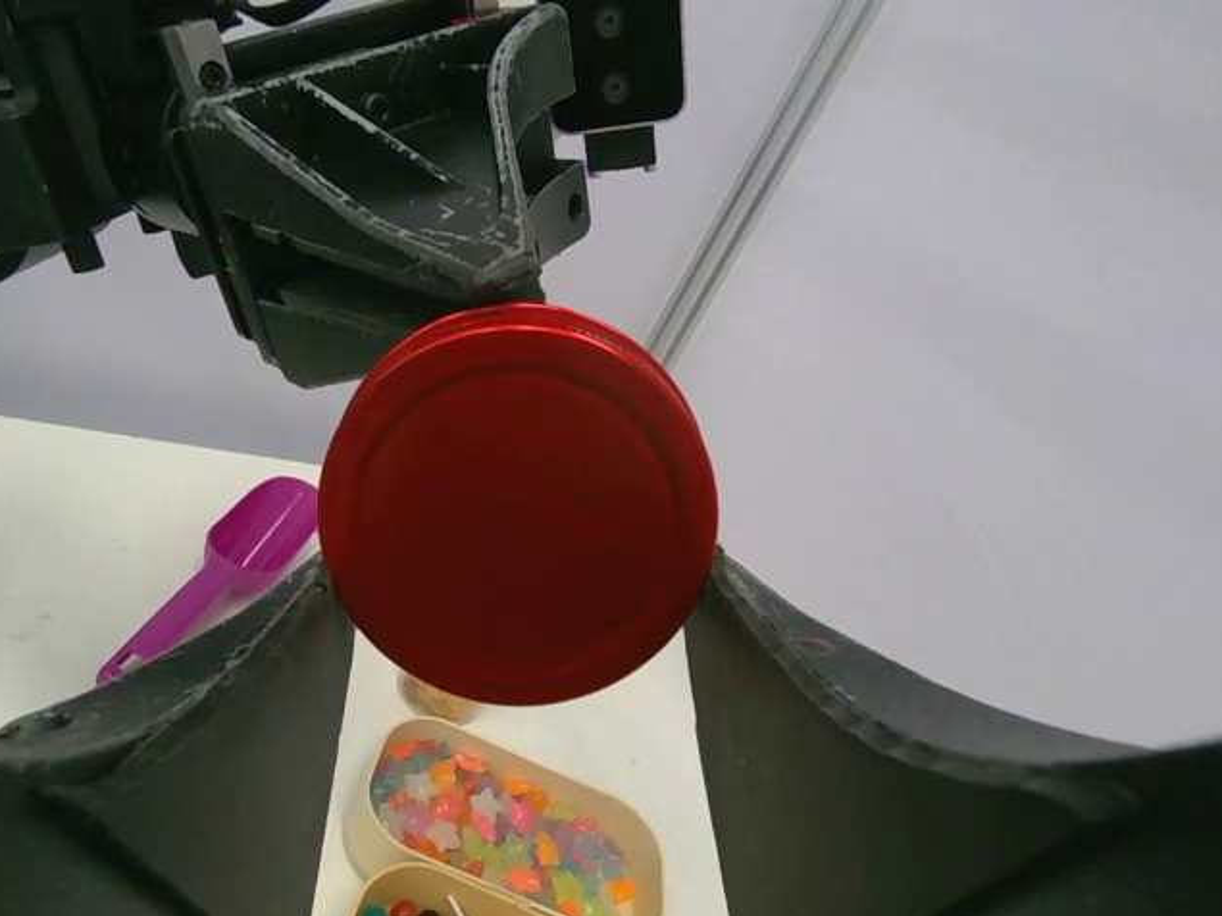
Give me the width of the lid, please. Give it in centimeters. 5.9 centimetres.
Which lies at the greater depth: the lid or the magenta scoop? The magenta scoop.
The magenta scoop located at x=258, y=537 and the lid located at x=518, y=505: distance, in centimeters? 51.9 centimetres.
